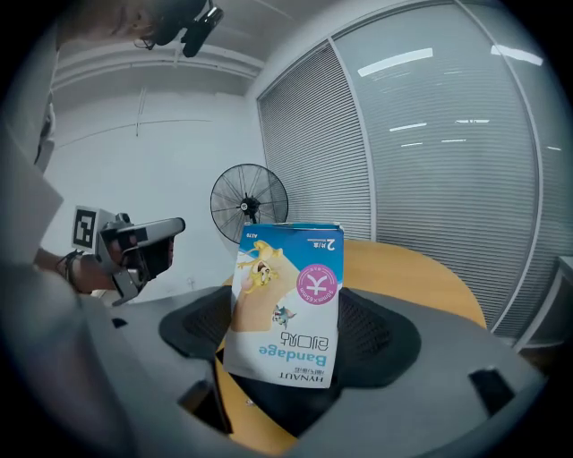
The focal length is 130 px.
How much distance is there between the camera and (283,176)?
135.7 centimetres

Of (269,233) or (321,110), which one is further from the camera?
(321,110)

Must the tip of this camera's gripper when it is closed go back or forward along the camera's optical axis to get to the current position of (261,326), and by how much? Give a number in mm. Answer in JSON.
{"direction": "back", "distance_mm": 24}

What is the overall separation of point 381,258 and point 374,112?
0.856m

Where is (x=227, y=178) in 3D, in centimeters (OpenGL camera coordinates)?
(-54.8, 44.9, -118.5)

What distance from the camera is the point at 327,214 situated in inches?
43.11

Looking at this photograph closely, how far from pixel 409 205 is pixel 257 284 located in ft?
3.032

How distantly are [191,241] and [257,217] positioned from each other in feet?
2.555

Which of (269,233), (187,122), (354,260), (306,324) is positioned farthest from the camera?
(187,122)

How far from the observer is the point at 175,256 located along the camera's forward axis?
1.178 metres

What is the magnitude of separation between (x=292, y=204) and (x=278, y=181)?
30.9cm

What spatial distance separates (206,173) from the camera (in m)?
1.317

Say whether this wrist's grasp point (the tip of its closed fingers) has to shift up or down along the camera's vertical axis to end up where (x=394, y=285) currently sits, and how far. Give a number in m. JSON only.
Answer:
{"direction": "down", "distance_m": 0.160}

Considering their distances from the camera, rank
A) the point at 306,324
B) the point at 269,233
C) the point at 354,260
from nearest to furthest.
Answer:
the point at 306,324 → the point at 269,233 → the point at 354,260

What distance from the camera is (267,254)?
10.0 cm

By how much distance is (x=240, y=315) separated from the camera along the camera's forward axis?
8.7 cm

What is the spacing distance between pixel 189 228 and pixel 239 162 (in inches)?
37.64

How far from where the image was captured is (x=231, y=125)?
1397mm

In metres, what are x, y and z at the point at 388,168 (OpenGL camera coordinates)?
(0.611, 0.342, -0.657)

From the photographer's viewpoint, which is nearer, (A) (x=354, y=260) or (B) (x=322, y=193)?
(A) (x=354, y=260)

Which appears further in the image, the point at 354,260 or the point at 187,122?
the point at 187,122

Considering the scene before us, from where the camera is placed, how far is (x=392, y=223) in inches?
28.38

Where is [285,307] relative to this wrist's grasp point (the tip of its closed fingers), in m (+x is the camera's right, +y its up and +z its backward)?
(0.007, -0.004, 0.021)

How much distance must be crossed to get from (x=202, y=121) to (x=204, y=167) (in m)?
0.607

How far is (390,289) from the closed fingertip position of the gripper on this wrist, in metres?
0.483

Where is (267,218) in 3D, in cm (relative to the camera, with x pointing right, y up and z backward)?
(-18.0, 6.9, -131.2)

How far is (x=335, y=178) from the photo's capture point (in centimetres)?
95.1
